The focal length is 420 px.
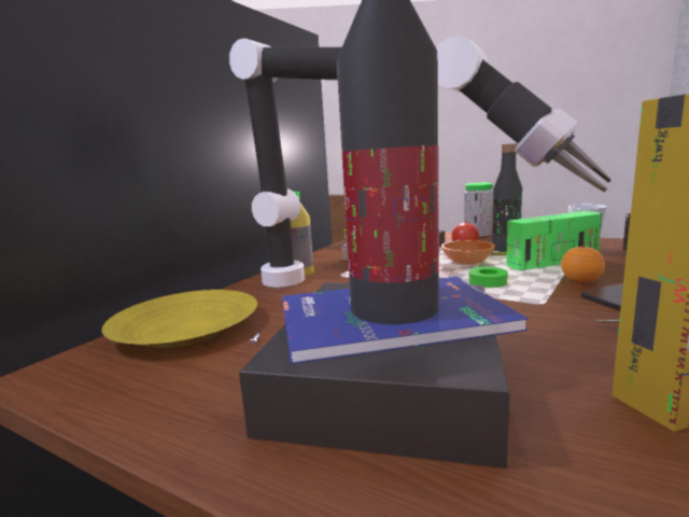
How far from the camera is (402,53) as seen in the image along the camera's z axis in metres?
0.325

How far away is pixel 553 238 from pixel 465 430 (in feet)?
1.935

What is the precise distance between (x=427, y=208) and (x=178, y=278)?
0.663m

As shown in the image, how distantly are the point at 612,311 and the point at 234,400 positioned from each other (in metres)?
0.500

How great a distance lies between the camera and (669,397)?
327mm

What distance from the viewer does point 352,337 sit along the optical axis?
35.6 cm

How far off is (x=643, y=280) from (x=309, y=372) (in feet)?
0.908

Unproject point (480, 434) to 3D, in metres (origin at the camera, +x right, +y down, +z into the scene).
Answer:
(0.097, 0.126, 0.297)

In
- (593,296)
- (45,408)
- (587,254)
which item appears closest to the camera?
(45,408)

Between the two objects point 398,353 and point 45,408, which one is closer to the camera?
point 398,353

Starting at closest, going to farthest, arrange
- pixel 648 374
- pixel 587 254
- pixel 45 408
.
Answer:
1. pixel 648 374
2. pixel 45 408
3. pixel 587 254

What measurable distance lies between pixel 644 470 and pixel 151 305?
62.3 centimetres

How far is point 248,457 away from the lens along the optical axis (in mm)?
327

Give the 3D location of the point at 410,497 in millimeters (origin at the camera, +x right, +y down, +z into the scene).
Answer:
(44, 160, 280)

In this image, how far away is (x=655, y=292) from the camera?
1.072ft

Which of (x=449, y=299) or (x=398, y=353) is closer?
(x=398, y=353)

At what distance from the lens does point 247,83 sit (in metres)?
0.701

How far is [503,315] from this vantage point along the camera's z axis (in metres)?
0.385

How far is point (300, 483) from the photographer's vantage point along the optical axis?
0.298 metres

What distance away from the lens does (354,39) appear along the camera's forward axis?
0.337 meters

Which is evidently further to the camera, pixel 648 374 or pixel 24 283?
pixel 24 283

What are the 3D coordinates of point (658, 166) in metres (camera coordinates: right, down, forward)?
(0.235, -0.069, 0.312)

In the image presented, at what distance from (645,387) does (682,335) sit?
0.059 meters
